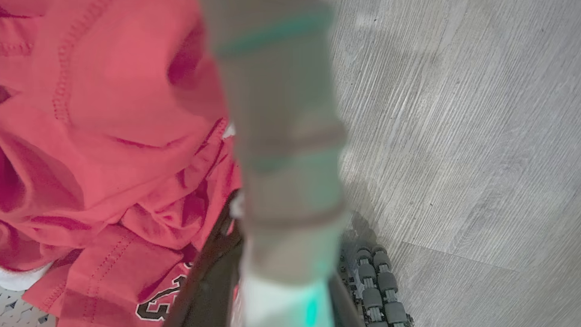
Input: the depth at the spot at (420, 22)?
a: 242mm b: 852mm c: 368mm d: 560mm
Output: c
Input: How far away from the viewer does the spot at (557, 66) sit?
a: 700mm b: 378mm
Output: b
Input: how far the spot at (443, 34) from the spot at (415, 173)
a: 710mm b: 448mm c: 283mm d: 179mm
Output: d
